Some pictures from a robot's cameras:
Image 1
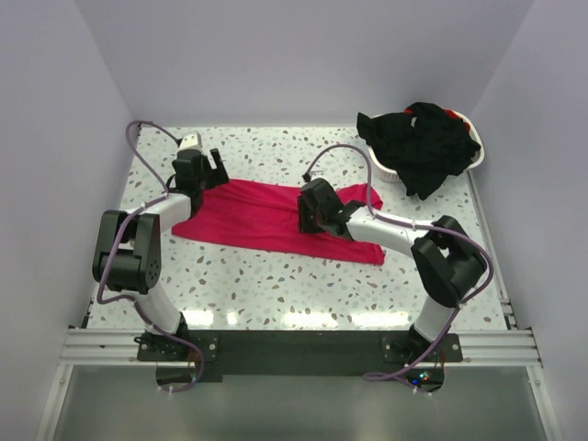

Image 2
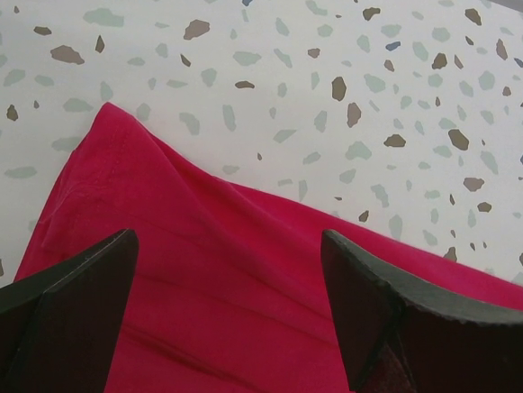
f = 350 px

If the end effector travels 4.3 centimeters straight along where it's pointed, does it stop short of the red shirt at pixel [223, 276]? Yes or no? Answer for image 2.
No.
